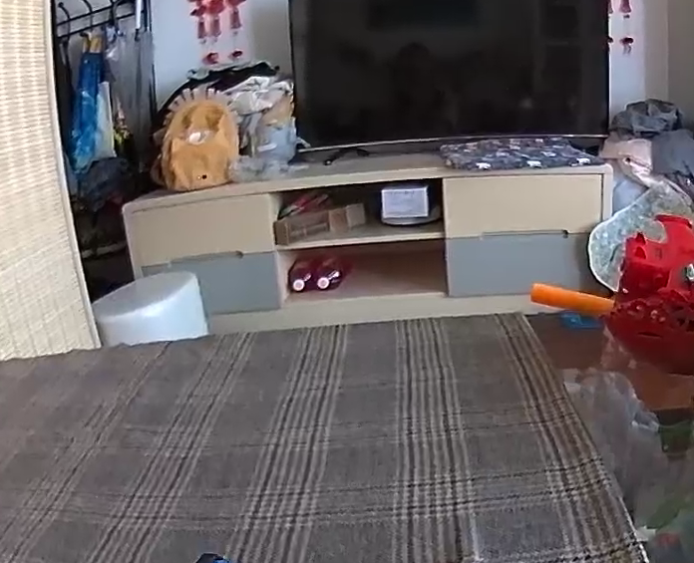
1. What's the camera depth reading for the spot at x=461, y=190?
Approx. 1.72 m
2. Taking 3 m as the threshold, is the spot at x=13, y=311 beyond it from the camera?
No
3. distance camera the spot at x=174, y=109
Approx. 1.92 m
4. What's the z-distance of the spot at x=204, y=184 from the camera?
Approx. 1.85 m
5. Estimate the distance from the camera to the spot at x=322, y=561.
Approx. 0.39 m
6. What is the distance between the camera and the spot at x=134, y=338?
Approx. 1.58 m
